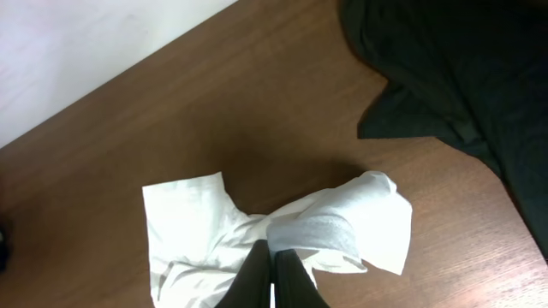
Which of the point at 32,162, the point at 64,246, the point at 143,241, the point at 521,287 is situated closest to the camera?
the point at 521,287

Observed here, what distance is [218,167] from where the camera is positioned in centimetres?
52.2

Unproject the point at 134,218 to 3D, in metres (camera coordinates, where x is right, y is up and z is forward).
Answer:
(-0.269, -0.129, 0.545)

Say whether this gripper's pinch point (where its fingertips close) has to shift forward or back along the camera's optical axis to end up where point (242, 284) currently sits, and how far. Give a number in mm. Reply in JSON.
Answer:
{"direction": "back", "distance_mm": 31}

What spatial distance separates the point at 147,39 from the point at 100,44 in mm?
87

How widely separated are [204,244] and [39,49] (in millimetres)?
452

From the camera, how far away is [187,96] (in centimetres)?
56.5

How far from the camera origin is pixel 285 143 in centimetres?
50.1

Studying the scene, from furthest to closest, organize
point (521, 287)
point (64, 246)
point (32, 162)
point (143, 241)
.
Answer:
point (32, 162) → point (64, 246) → point (143, 241) → point (521, 287)

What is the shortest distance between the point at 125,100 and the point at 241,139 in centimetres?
28.4

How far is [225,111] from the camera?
1.770 ft

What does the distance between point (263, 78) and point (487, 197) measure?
0.418 meters

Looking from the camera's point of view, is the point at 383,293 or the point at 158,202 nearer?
the point at 383,293

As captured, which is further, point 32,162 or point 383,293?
point 32,162

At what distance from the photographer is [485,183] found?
41.8 cm

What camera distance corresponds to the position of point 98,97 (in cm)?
61.7

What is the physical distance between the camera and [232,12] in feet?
1.886

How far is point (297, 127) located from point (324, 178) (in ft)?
0.336

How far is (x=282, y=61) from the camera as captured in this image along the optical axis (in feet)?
1.741

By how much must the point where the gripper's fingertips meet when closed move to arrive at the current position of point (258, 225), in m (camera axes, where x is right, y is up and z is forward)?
(-0.023, -0.090, 0.385)

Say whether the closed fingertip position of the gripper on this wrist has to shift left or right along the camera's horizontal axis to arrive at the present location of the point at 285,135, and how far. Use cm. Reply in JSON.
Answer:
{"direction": "right", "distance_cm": 2.5}

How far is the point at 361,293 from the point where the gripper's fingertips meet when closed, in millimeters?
408

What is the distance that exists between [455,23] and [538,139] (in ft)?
0.723

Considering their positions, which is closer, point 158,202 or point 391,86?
point 391,86

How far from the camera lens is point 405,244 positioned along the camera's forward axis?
414mm

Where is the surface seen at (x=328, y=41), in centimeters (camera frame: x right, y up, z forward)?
(10.6, 20.8, 51.6)

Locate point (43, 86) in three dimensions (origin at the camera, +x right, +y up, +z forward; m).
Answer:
(-0.462, 0.134, 0.556)
